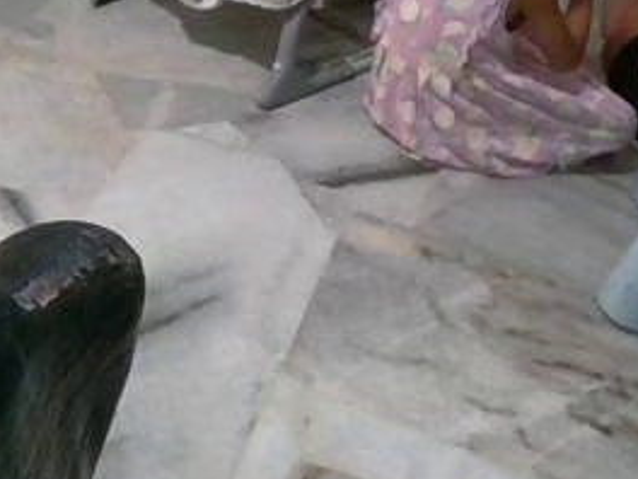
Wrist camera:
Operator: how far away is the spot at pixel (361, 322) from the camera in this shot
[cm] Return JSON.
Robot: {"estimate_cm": 115.7}
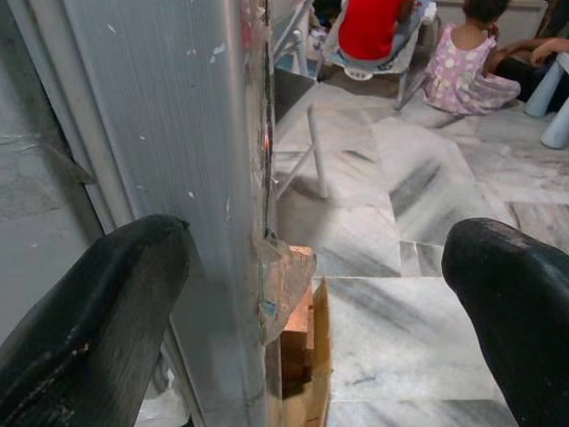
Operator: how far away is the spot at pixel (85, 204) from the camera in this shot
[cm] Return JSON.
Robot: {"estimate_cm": 9.8}
